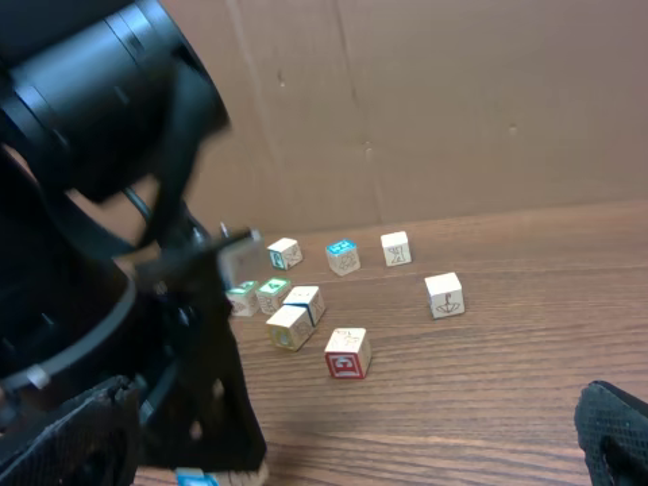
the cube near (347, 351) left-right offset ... Left 2 cm
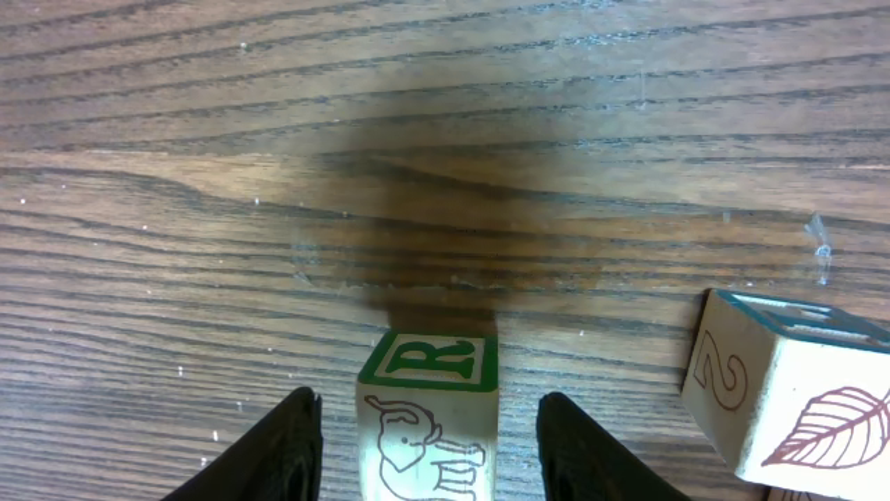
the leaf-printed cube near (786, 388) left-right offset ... Right 6 cm
